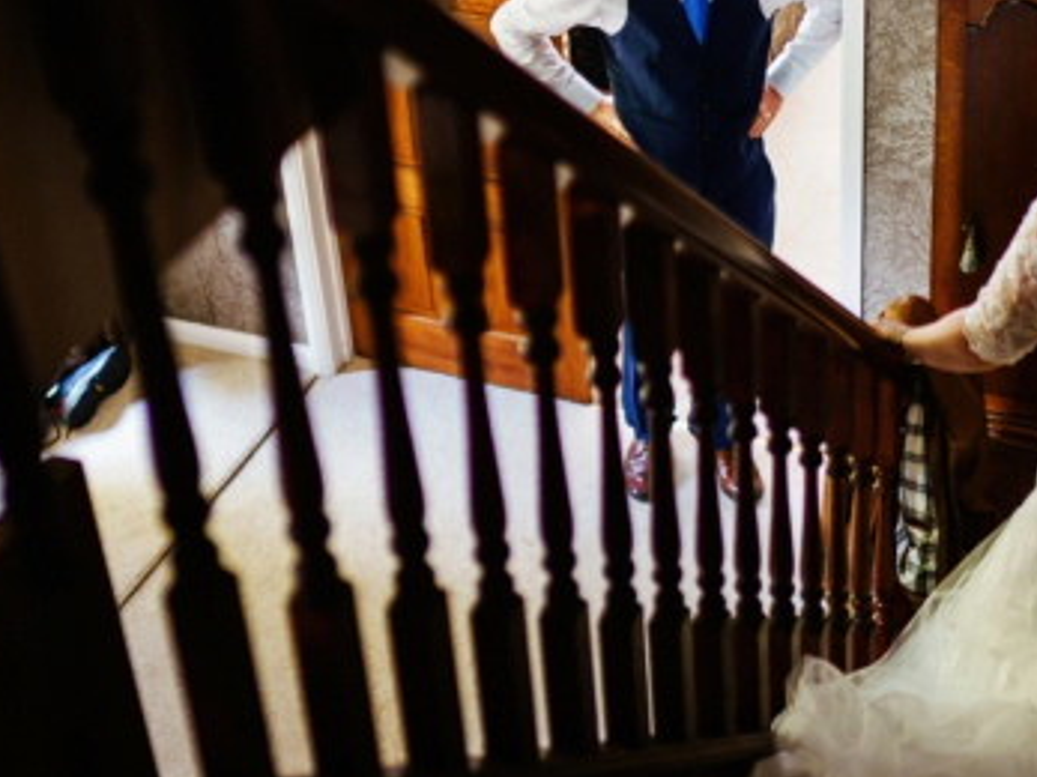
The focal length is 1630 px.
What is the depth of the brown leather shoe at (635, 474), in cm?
426.6
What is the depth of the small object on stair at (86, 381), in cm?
456.6
